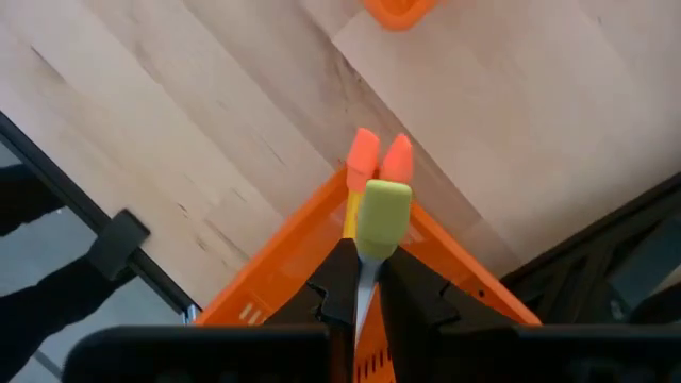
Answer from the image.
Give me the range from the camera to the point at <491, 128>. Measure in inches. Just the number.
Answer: 7.0
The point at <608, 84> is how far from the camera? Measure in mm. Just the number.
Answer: 161
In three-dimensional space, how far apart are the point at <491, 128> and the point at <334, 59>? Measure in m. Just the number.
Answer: 0.089
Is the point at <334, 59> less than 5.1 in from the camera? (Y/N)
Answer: N.
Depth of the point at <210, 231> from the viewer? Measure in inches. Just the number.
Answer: 9.1
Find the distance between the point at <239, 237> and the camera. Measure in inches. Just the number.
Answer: 9.0
